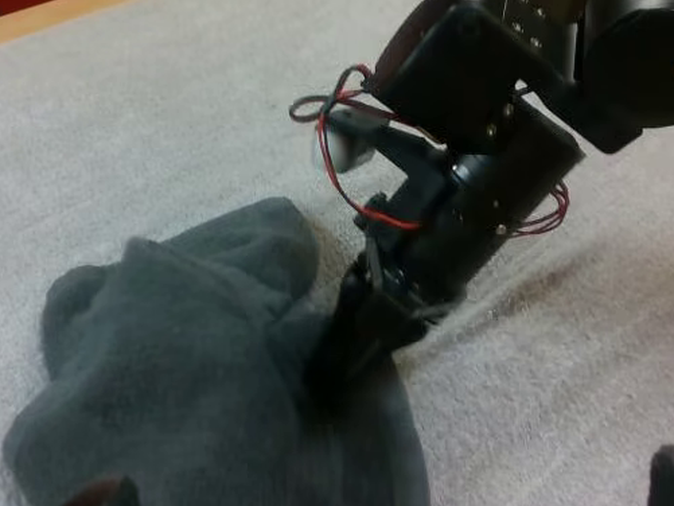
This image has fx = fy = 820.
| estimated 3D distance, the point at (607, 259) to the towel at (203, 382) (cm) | 29 |
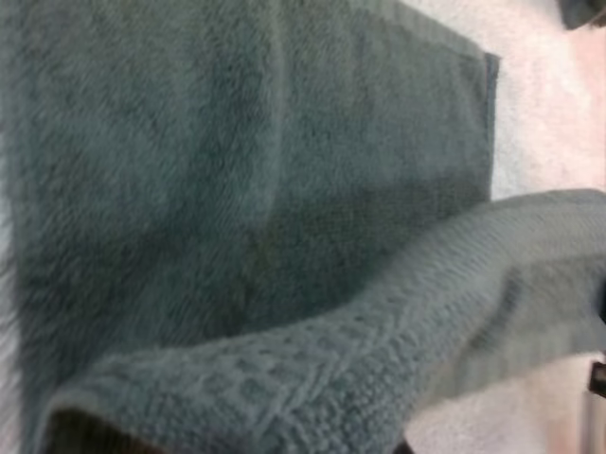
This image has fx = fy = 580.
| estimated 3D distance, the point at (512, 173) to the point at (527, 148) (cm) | 3 |
